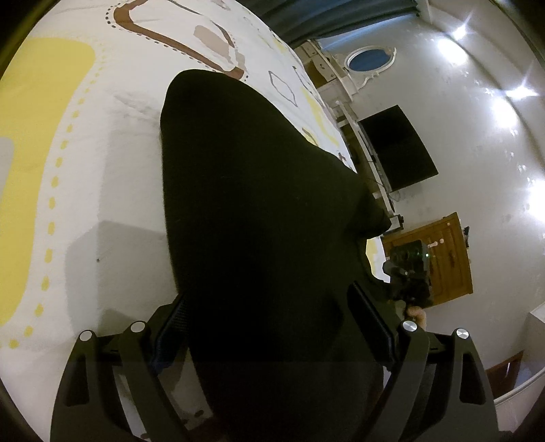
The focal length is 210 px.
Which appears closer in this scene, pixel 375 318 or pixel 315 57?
pixel 375 318

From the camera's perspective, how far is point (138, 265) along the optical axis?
3.30 inches

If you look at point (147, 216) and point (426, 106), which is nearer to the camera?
point (147, 216)

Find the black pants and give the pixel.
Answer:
(258, 203)

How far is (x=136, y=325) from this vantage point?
2.40 inches

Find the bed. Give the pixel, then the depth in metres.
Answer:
(102, 163), 0.078 metres

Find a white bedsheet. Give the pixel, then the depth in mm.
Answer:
(112,177), 83 mm

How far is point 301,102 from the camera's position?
53.1 cm

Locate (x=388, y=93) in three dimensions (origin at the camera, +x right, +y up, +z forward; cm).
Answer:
(136.4, 160.1, 183.6)

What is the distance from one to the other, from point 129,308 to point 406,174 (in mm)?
2000

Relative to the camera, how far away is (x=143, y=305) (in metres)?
0.079

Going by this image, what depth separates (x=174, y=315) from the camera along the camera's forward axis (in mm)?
75

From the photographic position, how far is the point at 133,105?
3.95 inches

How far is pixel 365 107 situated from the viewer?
6.608 ft

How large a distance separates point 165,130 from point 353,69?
3076 mm

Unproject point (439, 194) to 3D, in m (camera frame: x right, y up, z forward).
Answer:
(1.600, 0.308, 1.536)

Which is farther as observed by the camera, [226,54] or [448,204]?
[448,204]

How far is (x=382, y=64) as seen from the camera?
1.815 m

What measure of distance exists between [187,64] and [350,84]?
8.803 feet
